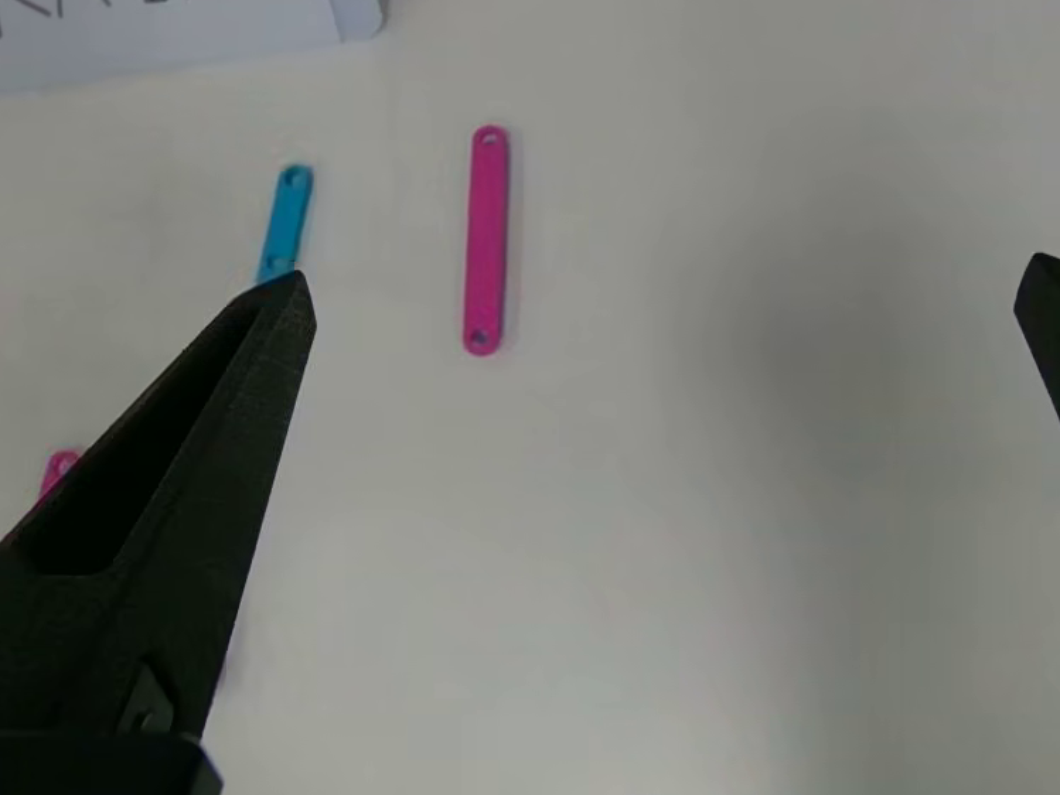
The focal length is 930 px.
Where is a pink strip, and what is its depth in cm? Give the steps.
Location: (484, 263)
Edges: (481, 354), (491, 125)
Span in the image = √((491 − 481)² + (354 − 125)²) = 229 px
Physical span ≈ 13.1 cm
Depth = focal length × physical span / span in the image = 930 × 13.1 / 229 = 53.2 cm
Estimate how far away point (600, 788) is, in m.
0.431
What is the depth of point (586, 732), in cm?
43.9
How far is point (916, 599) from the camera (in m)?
0.432
